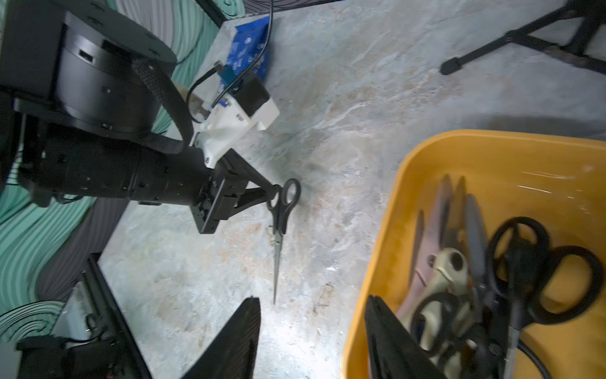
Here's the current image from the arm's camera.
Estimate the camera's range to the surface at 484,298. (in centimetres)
17.7 centimetres
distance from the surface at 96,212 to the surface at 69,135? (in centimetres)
53.4 centimetres
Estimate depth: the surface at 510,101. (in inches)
8.9 inches
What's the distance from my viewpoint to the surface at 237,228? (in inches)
13.9 inches
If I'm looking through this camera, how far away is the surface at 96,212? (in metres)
0.534 metres
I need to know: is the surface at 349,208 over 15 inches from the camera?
No
